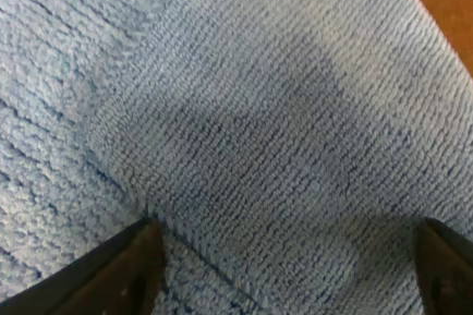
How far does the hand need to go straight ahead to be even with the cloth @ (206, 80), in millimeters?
22
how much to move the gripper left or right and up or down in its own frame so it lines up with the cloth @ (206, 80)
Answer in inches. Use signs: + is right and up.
[-0.9, 1.6]
